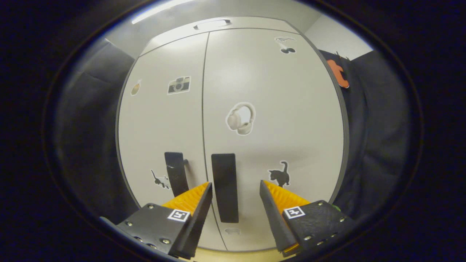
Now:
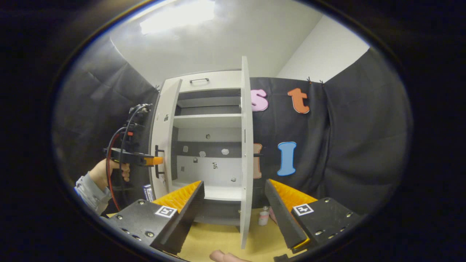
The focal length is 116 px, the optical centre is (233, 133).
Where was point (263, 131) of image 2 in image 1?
hidden
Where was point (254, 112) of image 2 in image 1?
hidden
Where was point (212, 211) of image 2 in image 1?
hidden
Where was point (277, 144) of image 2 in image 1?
hidden
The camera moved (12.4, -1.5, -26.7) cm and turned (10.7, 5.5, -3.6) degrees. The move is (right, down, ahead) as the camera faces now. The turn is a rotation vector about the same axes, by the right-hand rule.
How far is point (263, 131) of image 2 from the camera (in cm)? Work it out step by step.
Same point in image 1: hidden, so can't triangulate
Depth ≈ 84.7 cm
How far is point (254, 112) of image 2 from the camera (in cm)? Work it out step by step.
Same point in image 1: hidden, so can't triangulate
Depth ≈ 88.3 cm
